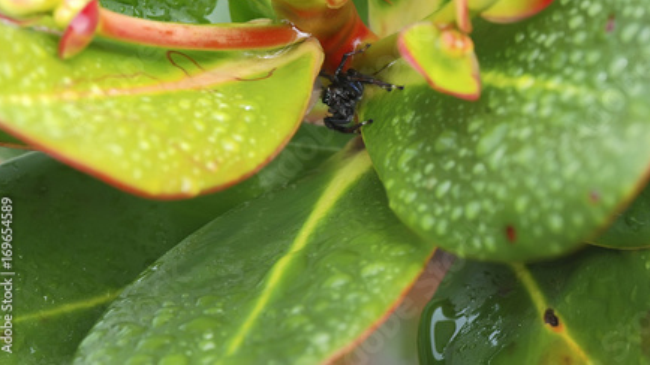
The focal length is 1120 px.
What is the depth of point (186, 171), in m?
0.13
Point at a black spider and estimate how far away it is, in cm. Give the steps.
Location: (348, 94)
Endpoints: (337, 130), (366, 45)
Size in pixels = √((366 - 337)² + (130 - 45)²) = 90 px
Actual size ≈ 1.3 cm
Distance from the camera = focal length · actual size / size in pixels = 1120 · 1.3 / 90 = 16.2 cm
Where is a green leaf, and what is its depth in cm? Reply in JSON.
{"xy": [556, 111], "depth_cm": 12.3}
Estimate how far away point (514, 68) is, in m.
0.13
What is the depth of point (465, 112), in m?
0.13
